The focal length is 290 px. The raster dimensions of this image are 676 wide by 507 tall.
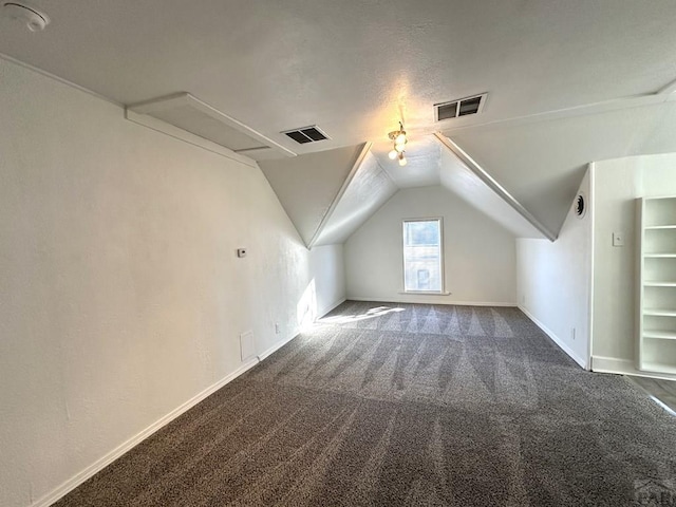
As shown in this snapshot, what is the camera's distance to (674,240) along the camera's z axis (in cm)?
277

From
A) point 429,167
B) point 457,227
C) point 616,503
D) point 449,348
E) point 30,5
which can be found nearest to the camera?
point 30,5

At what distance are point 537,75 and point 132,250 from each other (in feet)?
9.71

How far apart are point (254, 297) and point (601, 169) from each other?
12.5 feet

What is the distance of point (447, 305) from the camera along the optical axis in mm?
5922

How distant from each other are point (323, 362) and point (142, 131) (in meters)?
2.83

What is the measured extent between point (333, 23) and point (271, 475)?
8.06 ft

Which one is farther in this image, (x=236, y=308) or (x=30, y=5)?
(x=236, y=308)

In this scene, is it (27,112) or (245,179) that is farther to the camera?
(245,179)

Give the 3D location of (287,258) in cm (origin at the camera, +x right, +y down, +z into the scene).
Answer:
(-74, 7, 431)

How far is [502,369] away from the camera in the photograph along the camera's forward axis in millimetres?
3064

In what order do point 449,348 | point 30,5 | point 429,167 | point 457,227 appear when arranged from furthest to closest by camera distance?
1. point 457,227
2. point 429,167
3. point 449,348
4. point 30,5

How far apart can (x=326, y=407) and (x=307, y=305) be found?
253 cm

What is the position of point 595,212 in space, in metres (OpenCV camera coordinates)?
(2.51, -0.40, 2.86)

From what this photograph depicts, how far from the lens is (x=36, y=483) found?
5.21 feet

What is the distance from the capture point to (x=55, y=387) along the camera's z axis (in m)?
1.68

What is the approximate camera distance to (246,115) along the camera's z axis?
2291mm

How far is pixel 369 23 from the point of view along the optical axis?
4.43 feet

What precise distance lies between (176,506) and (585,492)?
219cm

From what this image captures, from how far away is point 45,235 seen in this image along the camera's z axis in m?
1.67

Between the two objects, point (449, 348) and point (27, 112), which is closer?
point (27, 112)

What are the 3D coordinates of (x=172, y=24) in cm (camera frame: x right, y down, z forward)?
(-74, -102, 130)

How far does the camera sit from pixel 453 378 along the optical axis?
114 inches
